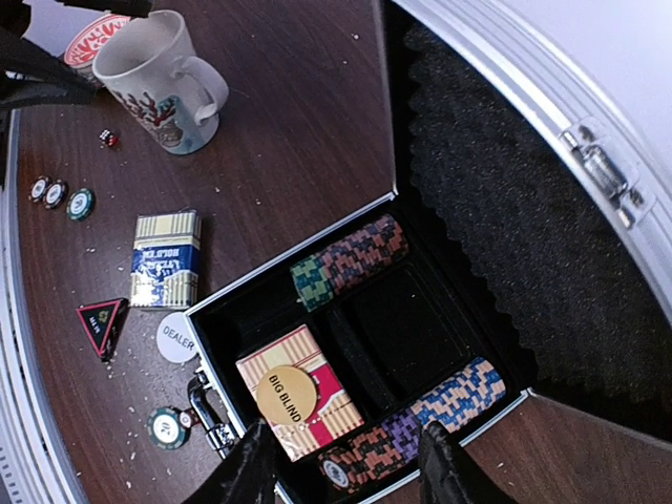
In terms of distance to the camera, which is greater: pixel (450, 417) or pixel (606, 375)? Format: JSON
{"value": "pixel (450, 417)"}
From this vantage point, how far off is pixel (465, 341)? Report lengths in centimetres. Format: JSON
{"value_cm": 26.9}
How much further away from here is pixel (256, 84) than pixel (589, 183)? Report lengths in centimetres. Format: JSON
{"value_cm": 31.5}
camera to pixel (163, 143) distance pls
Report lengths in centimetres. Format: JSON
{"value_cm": 33.4}
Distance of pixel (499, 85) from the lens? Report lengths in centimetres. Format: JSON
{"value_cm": 8.6}
